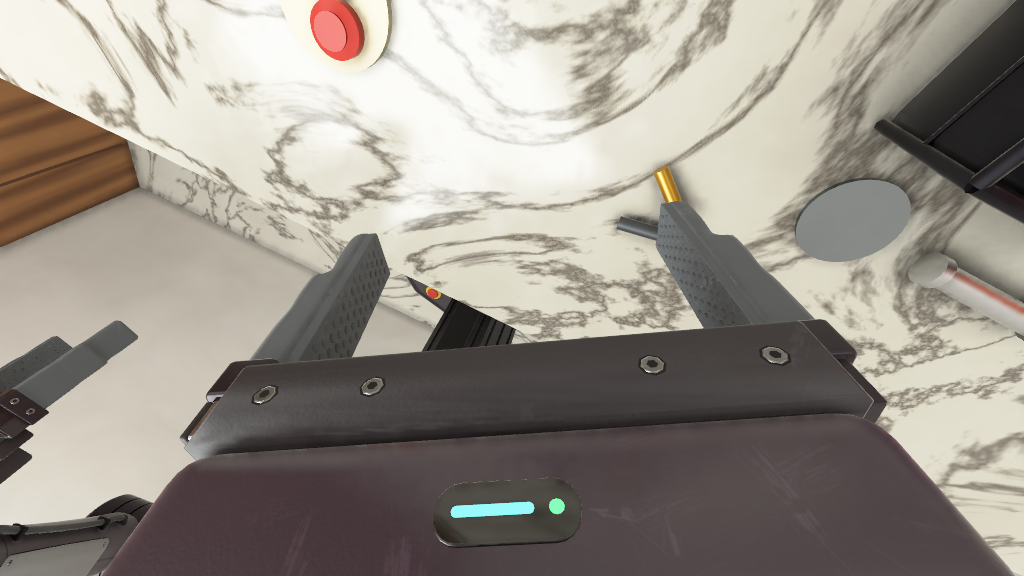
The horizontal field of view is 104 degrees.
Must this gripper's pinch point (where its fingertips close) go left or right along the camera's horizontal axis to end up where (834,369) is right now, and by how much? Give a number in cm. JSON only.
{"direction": "right", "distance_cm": 5.0}

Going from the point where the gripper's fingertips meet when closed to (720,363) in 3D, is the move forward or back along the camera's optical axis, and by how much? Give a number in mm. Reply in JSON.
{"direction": "back", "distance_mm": 94}

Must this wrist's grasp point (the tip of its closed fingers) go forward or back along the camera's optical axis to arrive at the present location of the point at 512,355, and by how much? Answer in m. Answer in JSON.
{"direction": "back", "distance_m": 0.086}

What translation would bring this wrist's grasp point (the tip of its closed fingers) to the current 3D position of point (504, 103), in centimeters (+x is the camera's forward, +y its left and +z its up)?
(15.6, 0.8, 12.7)

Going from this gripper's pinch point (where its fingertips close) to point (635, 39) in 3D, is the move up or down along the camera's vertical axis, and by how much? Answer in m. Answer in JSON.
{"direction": "up", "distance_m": 0.149}

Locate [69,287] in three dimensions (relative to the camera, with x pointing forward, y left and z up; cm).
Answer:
(126.6, 139.4, 0.2)

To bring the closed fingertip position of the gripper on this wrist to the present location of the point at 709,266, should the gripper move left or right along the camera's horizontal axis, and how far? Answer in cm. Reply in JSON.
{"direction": "right", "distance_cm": 5.4}

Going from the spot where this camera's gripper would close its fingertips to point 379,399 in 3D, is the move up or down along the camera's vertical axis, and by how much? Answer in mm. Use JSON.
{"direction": "down", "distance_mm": 39}

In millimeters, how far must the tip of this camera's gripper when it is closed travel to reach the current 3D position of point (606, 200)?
208

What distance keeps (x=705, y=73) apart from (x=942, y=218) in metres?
0.205

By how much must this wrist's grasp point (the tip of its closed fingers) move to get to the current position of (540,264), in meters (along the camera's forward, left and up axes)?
(0.242, -0.026, 0.004)

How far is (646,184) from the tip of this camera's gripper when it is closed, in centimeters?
21.0

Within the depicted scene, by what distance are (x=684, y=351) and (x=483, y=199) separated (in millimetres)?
323

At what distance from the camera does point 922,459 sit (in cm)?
43.8

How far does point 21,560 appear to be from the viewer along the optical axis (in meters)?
0.350

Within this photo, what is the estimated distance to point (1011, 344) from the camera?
1.102ft

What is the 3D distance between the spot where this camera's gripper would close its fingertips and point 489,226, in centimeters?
23.5

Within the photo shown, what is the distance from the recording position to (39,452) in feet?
3.234

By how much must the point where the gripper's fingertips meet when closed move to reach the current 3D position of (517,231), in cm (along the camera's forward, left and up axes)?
(22.5, -0.3, 3.5)

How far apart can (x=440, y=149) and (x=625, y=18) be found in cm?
17.4
